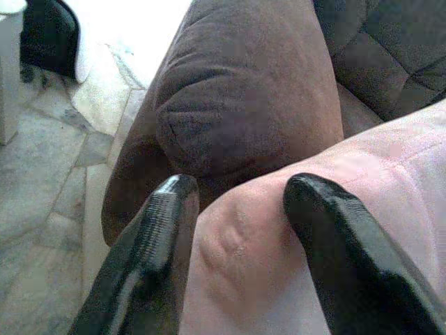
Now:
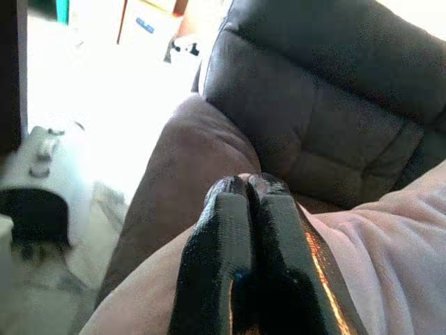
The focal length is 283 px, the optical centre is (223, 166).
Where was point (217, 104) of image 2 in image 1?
out of view
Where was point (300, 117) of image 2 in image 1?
out of view
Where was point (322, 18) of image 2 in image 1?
out of view
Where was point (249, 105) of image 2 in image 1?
out of view
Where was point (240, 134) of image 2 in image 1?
out of view
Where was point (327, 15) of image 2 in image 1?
out of view
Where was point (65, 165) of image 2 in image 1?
out of view
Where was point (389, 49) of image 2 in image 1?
out of view
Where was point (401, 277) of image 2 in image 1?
out of view
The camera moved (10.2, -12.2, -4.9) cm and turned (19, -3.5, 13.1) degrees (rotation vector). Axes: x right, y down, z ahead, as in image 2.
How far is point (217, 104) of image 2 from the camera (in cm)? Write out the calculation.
In image 1: out of view, so can't triangulate
Depth ≈ 71.9 cm
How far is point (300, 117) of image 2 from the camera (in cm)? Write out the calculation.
In image 1: out of view, so can't triangulate
Depth ≈ 72.5 cm
